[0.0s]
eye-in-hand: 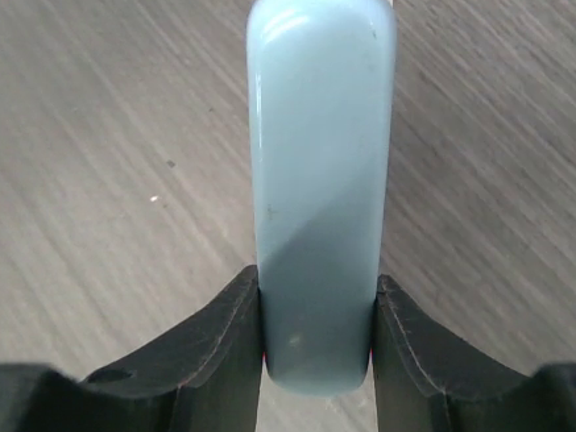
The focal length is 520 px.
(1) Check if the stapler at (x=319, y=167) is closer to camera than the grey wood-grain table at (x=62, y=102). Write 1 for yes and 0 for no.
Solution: 1
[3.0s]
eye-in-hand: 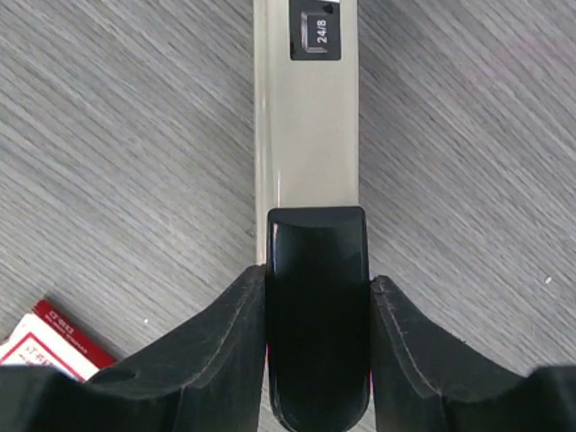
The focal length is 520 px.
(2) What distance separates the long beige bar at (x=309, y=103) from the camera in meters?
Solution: 0.134
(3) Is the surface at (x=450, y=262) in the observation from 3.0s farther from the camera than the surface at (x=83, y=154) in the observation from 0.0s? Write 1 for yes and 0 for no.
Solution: 0
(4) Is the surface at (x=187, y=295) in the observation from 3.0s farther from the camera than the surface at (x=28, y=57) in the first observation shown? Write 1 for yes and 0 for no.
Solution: 0
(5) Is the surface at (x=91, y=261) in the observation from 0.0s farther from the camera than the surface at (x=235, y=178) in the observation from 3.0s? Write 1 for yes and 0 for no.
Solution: 1
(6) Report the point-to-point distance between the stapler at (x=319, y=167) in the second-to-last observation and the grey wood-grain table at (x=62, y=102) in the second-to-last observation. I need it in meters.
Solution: 0.196
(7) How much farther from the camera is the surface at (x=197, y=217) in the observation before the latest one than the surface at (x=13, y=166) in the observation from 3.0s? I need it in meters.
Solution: 0.046
